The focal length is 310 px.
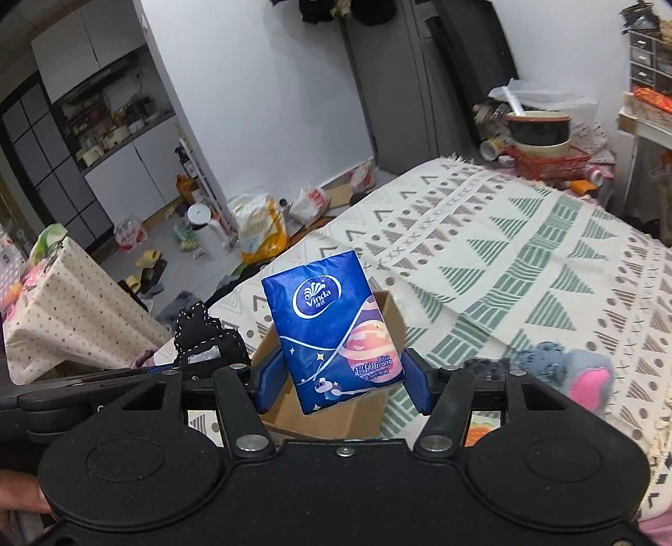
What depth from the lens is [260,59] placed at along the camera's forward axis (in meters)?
1.159

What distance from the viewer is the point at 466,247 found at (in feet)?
1.748

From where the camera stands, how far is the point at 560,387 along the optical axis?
0.254m

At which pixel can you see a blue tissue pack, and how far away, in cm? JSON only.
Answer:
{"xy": [332, 336], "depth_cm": 12.9}

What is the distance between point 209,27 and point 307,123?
717 millimetres

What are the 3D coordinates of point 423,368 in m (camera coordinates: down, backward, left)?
(0.033, -0.106, -0.028)

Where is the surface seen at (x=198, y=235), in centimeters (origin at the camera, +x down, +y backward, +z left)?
(-20.9, -147.2, 74.9)

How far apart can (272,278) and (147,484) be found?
4.30 inches

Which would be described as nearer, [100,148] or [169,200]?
[100,148]

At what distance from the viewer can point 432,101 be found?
1.223 meters

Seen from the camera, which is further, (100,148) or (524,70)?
(100,148)

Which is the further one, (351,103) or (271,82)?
(351,103)

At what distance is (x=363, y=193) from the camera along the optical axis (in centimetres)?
159.2

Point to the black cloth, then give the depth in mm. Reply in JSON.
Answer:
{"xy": [202, 332], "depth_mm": 194}

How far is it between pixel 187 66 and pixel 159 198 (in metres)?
1.506

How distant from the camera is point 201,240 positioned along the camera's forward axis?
1.487 meters

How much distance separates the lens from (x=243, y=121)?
50.07 inches

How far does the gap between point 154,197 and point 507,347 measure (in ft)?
8.643

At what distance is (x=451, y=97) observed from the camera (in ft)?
2.446
